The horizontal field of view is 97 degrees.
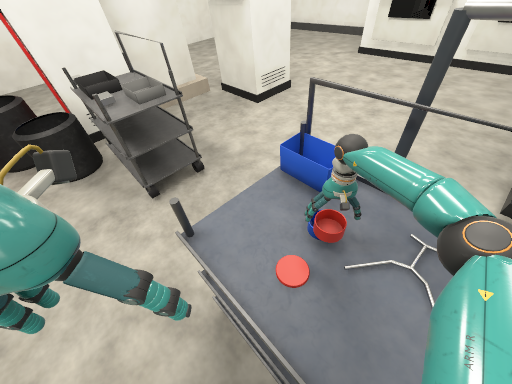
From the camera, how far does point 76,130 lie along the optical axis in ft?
7.68

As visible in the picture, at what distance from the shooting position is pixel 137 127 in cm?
222.0

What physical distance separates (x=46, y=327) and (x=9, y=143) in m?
2.26

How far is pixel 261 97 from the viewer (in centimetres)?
354.5

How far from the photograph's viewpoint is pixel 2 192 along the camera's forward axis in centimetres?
12.3

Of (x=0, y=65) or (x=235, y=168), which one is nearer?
(x=235, y=168)

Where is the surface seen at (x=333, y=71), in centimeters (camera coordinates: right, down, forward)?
(146.1, -227.1, 426.8)

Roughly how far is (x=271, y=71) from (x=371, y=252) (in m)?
3.39

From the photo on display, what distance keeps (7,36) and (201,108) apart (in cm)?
468.5

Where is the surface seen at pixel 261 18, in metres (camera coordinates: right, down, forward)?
(0.071, -2.236, 2.918)

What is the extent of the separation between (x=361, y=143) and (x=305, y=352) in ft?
1.73

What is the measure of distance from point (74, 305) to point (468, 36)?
6.05 meters

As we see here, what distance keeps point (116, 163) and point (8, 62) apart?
4767 mm

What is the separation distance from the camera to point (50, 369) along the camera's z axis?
4.201 feet

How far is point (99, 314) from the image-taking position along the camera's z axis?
1.47 metres

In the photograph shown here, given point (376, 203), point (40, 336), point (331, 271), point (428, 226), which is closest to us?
point (428, 226)

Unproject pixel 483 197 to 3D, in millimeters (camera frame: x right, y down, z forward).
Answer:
(1894, 46, 1885)

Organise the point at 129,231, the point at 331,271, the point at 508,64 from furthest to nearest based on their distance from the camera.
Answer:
1. the point at 508,64
2. the point at 129,231
3. the point at 331,271

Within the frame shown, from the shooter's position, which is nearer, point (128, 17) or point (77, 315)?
point (77, 315)

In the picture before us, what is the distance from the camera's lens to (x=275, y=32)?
124.63 inches

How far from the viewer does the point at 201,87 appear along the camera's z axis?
394.8 cm

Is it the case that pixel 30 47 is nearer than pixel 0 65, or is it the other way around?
pixel 30 47

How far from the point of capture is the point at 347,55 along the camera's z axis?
192.37 inches
